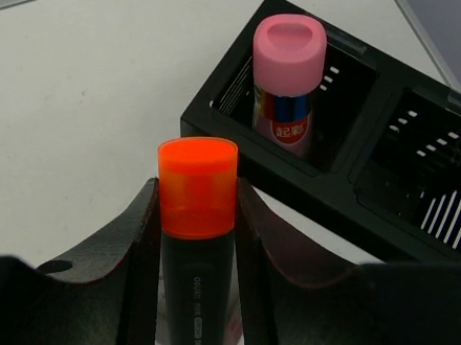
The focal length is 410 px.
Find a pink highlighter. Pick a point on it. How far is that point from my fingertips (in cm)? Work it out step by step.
Where the fingertips would meet: at (199, 181), depth ~ 14.9 cm
Pink highlighter: at (289, 41), depth ~ 23.0 cm
Ahead = object depth - fingertip depth = 23.0 - 14.9 = 8.1 cm
Right of the fingertips ~ 5.0 cm
Down from the fingertips ~ -6.9 cm
Total distance = sqrt(ahead**2 + right**2 + down**2) = sqrt(8.1**2 + 5.0**2 + (-6.9)**2) = 11.8 cm
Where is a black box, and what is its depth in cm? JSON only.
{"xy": [415, 173], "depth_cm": 31.9}
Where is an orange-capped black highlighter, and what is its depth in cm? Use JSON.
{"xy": [196, 166], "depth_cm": 13.1}
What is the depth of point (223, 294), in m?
0.152
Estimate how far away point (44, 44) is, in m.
0.395
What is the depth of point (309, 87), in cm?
24.4
